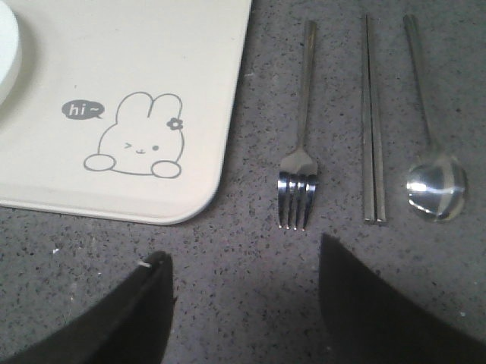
What's the fingertip-to-target distance if the target is the fork at (298,176)? Answer in a sentence.

From the end effector fingertips to the fork at (298,176) it is 5.3in.

whats the distance gripper tips -> the spoon at (436,178)
Answer in a sentence.

The distance separating the spoon at (436,178) from the fingertips is 7.0in.

please estimate depth for the rabbit line drawing at (142,144)
Answer in a sentence.

From where the picture was taken, the rabbit line drawing at (142,144) is about 10.5in away.

